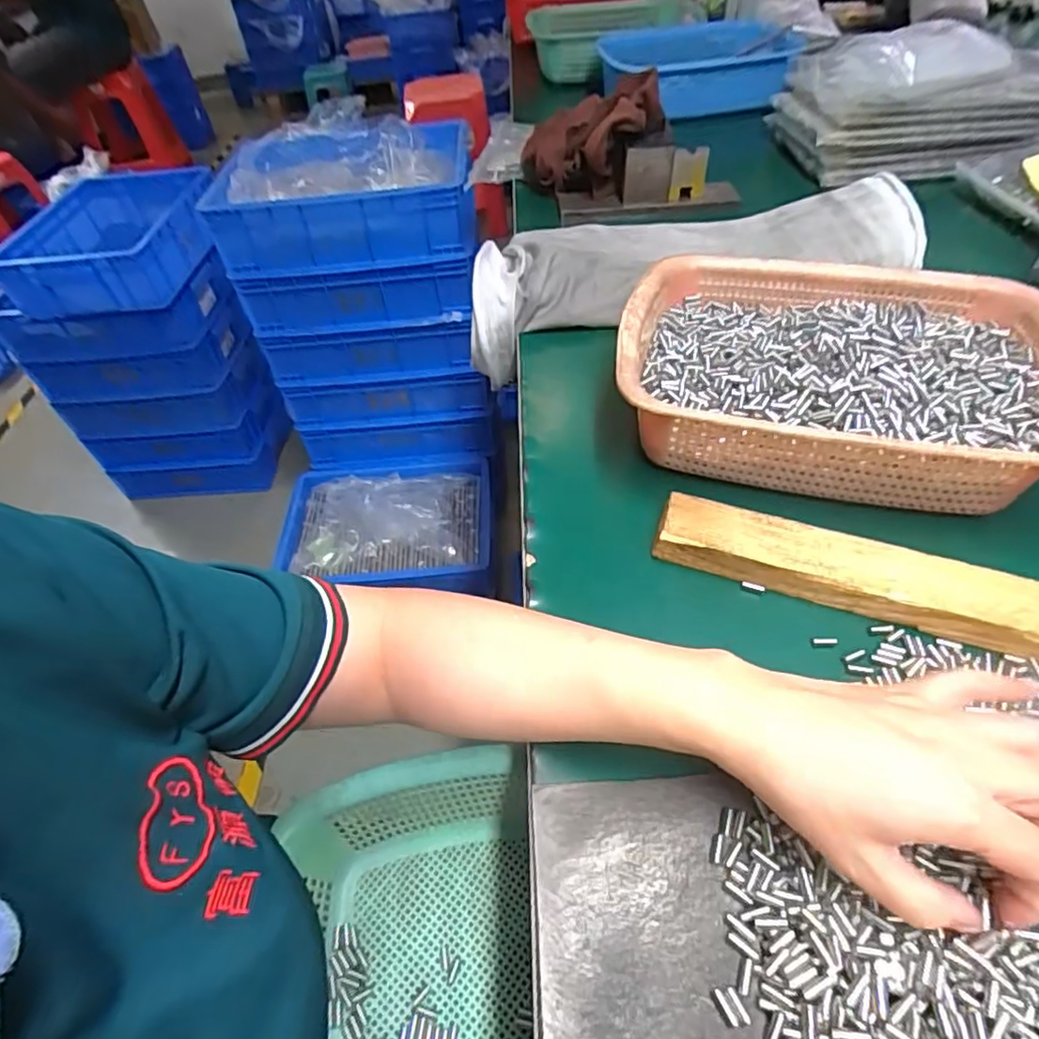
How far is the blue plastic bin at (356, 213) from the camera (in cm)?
96.8
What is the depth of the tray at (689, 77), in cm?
90.9
